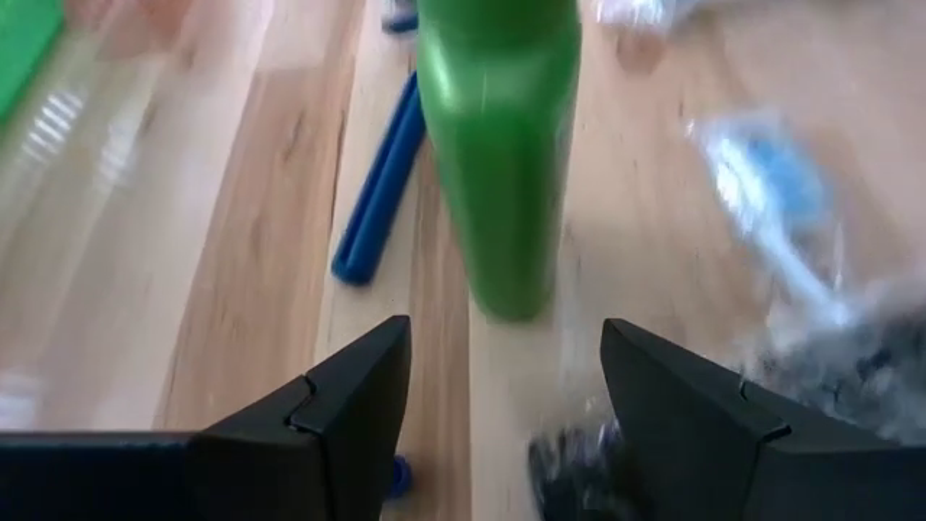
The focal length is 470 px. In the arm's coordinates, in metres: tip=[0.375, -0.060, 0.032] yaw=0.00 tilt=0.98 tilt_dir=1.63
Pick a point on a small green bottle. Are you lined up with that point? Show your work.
Small green bottle: at (498, 145)
Spot straight below the gripper: (510, 375)
Error right in the picture ≈ -0.001 m
Error up in the picture ≈ 0.006 m
Picture right, in the arm's axes = (cos(yaw), sin(yaw)) = (cos(0.00), sin(0.00)) = (1.000, 0.000)
Picture up, in the arm's axes = (-sin(yaw), cos(yaw)) = (0.000, 1.000)
Move = error right × picture right + error up × picture up = -0.001 × (1.000, 0.000) + 0.006 × (0.000, 1.000) = (-0.001, 0.006) m
Target = tip + move = (0.375, -0.060) + (-0.001, 0.006) = (0.374, -0.054) m
Length of the move = √((-0.001)² + 0.006²) = 0.006 m
Lined up (within 0.02 m)? 0.006 < 0.02, so yes
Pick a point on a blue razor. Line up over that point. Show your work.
Blue razor: at (379, 183)
Spot straight below the gripper: (510, 375)
Error right in the picture ≈ -0.039 m
Error up in the picture ≈ 0.063 m
Picture right, in the arm's axes = (cos(yaw), sin(yaw)) = (cos(0.00), sin(0.00)) = (1.000, 0.000)
Picture up, in the arm's axes = (-sin(yaw), cos(yaw)) = (0.000, 1.000)
Move = error right × picture right + error up × picture up = -0.039 × (1.000, 0.000) + 0.063 × (0.000, 1.000) = (-0.039, 0.063) m
Target = tip + move = (0.375, -0.060) + (-0.039, 0.063) = (0.336, 0.003) m
Length of the move = √((-0.039)² + 0.063²) = 0.074 m
Lined up to begin with (within 0.02 m)? 0.074 ≥ 0.02, so no
